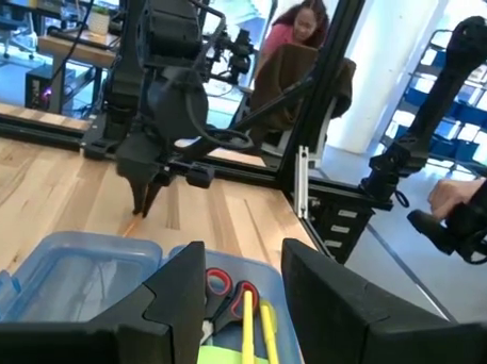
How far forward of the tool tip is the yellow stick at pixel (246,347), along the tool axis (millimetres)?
approximately 168 millimetres
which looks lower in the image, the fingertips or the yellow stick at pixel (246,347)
the yellow stick at pixel (246,347)
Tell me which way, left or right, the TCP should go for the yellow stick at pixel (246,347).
right
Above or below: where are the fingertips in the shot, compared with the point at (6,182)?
below
